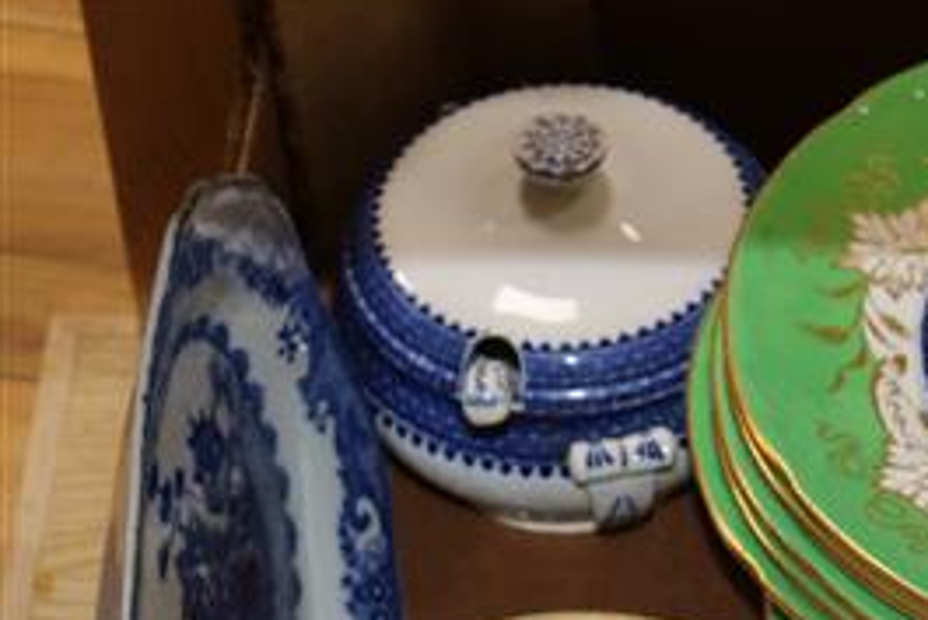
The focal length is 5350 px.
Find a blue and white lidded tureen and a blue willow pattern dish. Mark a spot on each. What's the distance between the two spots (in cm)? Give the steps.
Blue and white lidded tureen: pixel (544, 295), depth ≈ 149.0 cm
Blue willow pattern dish: pixel (236, 614), depth ≈ 143.7 cm
Offset in the image plane ≈ 12.1 cm
Depth offset = 149.0 - 143.7 = 5.3 cm
Total distance = √(offset in the image plane² + depth offset²) = √(12.1² + 5.3²) = 13.2 cm
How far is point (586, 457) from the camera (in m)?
1.494
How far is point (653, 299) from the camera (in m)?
1.494
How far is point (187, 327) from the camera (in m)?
1.399
